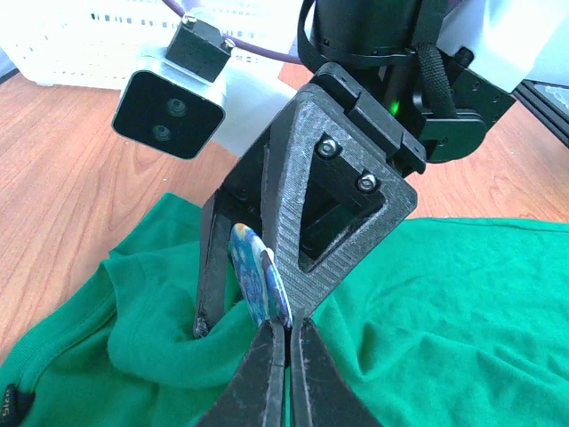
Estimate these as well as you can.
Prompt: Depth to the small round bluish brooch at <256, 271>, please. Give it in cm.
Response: approx. 10.9 centimeters

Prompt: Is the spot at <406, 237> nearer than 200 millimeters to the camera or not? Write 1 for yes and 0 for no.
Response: 0

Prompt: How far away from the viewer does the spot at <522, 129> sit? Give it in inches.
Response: approx. 18.9 inches

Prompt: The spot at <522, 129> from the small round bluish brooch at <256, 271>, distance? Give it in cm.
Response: approx. 52.4 centimeters

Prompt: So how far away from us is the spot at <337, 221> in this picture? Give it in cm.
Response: approx. 17.4 centimeters

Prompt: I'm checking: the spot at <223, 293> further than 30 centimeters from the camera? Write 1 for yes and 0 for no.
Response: 0

